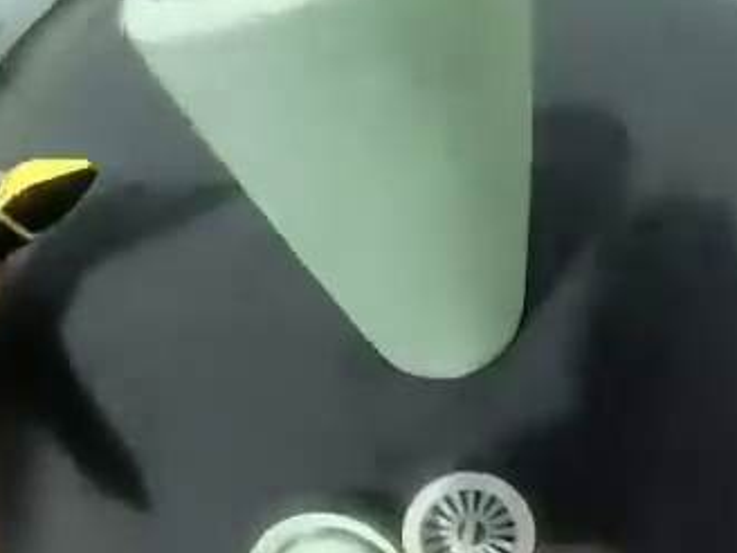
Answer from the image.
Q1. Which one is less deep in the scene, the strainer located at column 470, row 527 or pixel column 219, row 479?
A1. the strainer located at column 470, row 527

